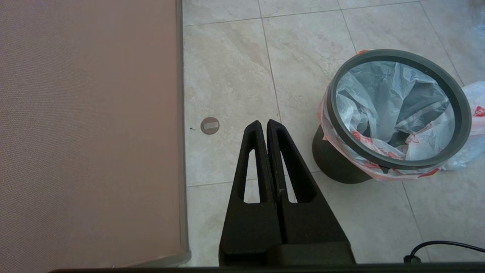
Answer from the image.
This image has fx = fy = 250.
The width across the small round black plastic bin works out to 250mm.
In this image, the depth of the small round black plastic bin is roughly 616mm.
